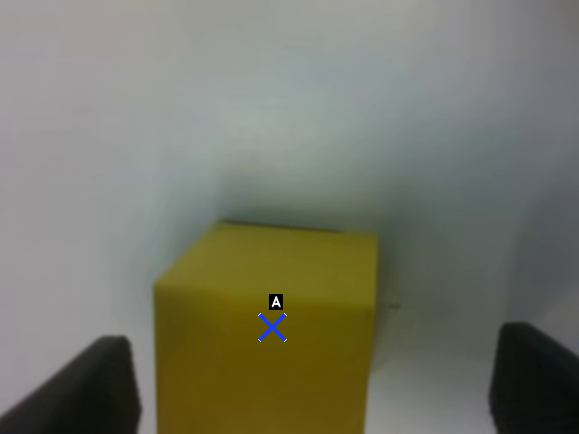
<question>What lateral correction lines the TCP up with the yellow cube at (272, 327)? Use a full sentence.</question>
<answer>Taken left-right from the claw, the yellow cube at (272, 327) is located 0.6 centimetres to the left.</answer>
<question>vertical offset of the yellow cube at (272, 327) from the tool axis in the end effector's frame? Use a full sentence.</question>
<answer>The up/down offset of the yellow cube at (272, 327) from the tool axis, in the end effector's frame, is 2.0 centimetres up.</answer>
